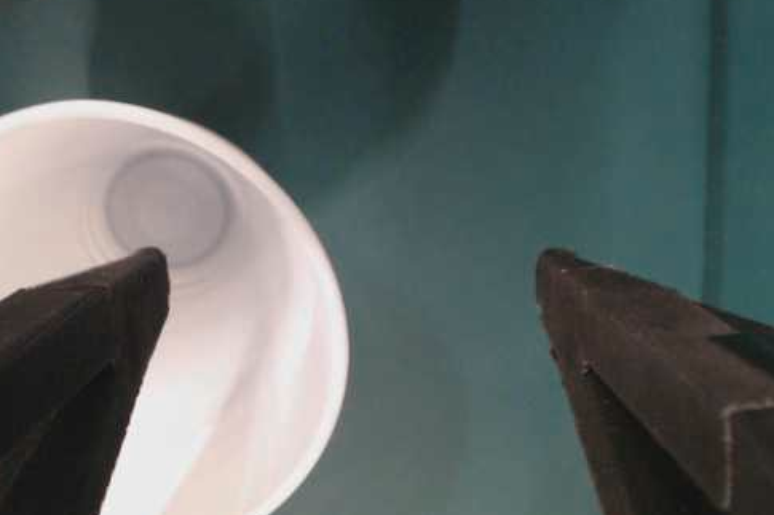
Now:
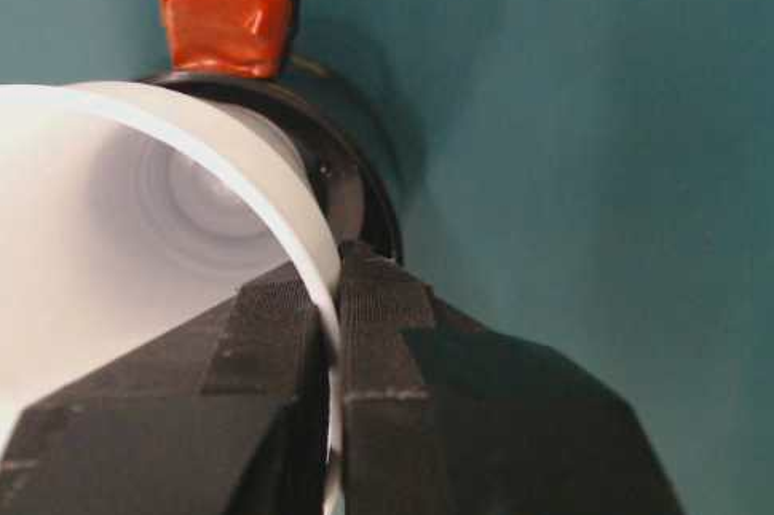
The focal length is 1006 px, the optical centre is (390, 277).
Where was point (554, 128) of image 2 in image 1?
out of view
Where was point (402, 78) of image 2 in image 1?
out of view
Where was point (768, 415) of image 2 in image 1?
[591, 103]
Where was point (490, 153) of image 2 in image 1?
out of view
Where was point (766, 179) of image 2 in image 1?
out of view
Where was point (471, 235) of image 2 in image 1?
out of view
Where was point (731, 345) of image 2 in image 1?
[540, 14]
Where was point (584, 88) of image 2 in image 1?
out of view
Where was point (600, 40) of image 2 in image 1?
out of view
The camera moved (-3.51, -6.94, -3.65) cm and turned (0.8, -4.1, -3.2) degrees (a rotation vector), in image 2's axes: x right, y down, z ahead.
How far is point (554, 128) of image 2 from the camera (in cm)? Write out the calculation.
In image 1: out of view, so can't triangulate
Depth by eye ≈ 23.5 cm
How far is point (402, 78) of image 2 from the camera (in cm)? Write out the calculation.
In image 1: out of view, so can't triangulate
Depth by eye ≈ 23.2 cm
